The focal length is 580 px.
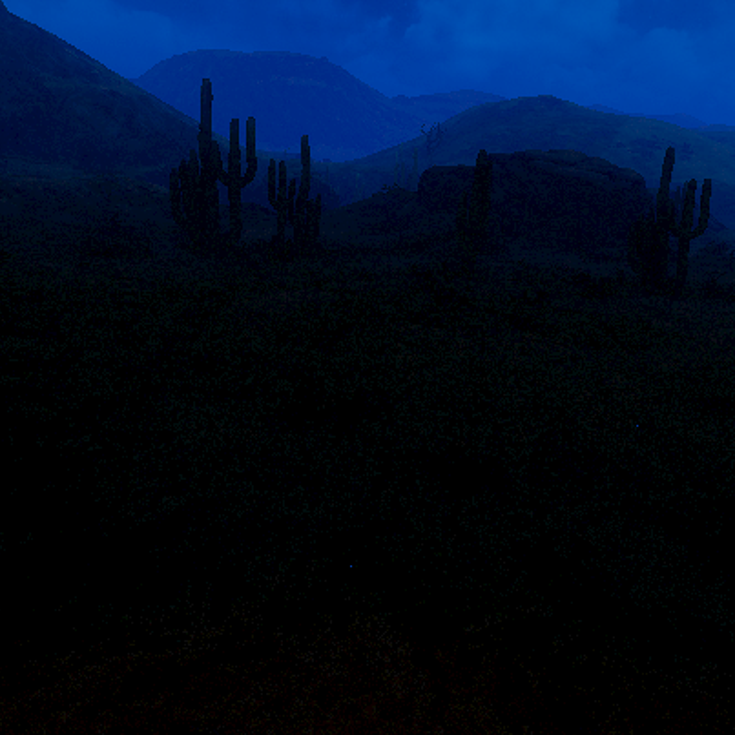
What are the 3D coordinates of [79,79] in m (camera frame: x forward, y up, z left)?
(49.46, 25.65, 25.52)

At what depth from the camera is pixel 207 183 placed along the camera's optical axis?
19.4m

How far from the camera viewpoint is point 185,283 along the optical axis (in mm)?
12156

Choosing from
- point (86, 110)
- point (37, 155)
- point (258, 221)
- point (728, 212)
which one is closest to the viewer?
point (258, 221)

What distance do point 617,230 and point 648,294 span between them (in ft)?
42.8

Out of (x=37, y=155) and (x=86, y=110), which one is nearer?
(x=37, y=155)

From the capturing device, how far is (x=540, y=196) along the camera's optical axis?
88.2ft

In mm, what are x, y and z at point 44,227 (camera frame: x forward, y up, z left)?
(22933, 5668, 12711)

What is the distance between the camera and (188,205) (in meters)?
18.5

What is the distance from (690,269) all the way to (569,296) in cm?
956

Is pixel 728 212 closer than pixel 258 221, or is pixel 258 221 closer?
pixel 258 221

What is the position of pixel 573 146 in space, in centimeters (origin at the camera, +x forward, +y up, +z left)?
(7441, 3003, -2787)

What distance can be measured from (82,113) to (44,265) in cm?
3739

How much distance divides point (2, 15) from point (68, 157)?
21.3m

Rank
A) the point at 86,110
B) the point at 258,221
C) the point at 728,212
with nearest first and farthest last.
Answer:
the point at 258,221 → the point at 86,110 → the point at 728,212

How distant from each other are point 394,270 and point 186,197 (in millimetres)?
7555

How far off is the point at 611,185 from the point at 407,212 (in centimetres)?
981

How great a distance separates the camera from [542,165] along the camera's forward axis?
28.7 metres

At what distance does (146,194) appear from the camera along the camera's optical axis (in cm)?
3142

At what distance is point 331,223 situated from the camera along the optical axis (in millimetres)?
29474

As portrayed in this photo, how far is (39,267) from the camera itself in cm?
1345

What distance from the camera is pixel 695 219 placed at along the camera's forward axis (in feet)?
132
